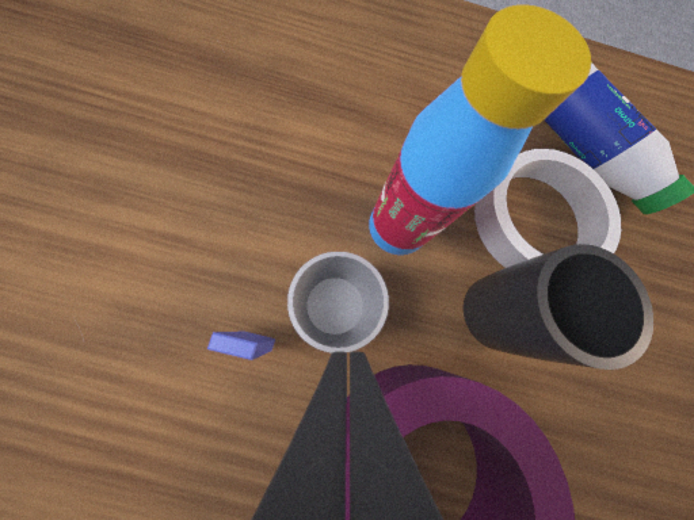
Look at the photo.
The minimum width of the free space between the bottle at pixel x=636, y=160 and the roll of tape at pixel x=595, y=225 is 0.6 inches.
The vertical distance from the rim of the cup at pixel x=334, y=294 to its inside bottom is 1.3 inches.
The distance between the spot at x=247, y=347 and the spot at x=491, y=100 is 5.0 inches.
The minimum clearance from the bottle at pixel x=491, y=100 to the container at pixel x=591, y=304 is 1.7 inches.
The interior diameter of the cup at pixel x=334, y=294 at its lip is 1.9 inches.
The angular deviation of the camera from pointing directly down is 15 deg.
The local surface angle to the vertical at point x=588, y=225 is 0 deg.
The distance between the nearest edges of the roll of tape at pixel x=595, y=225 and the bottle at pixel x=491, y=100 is 1.5 inches.
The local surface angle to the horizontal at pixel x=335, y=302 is 0 deg.
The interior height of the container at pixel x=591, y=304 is 2.5 inches.
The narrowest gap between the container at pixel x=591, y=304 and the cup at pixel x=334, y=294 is 2.4 inches.
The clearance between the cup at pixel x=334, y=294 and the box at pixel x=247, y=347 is 0.6 inches.
